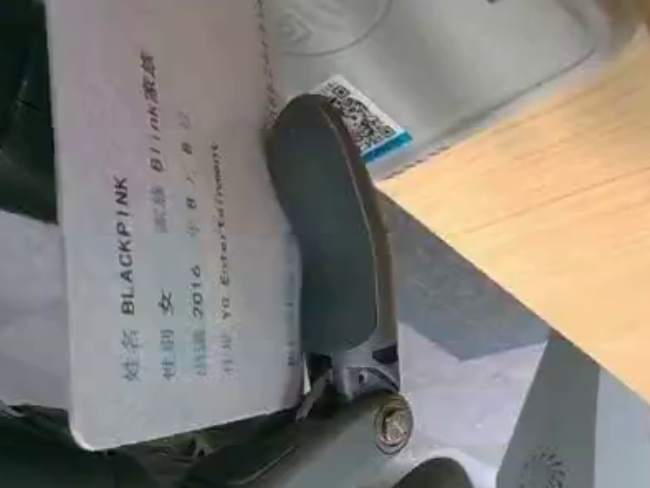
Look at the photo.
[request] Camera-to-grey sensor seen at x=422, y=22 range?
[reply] Close to 0.141 m.
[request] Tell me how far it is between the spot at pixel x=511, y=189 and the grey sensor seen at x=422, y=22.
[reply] Close to 0.091 m.
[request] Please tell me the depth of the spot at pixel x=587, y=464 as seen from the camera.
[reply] It's 1.151 m away.
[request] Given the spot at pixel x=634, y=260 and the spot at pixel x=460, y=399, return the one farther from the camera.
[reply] The spot at pixel x=460, y=399.
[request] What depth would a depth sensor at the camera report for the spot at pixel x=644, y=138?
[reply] The spot at pixel x=644, y=138 sits about 0.192 m away.
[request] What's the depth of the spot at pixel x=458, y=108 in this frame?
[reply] Depth: 0.157 m.
